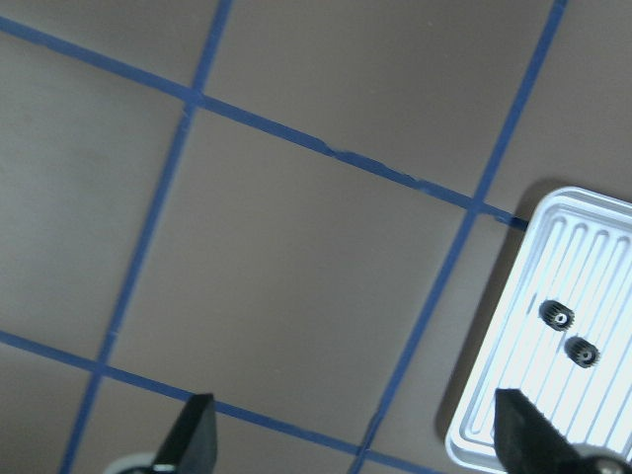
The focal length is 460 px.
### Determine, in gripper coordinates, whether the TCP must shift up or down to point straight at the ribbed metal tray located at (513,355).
To aim directly at the ribbed metal tray located at (513,355), the end effector must shift, in its own frame, down.

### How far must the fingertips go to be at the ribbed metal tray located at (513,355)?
The ribbed metal tray located at (513,355) is 11.4 in away.

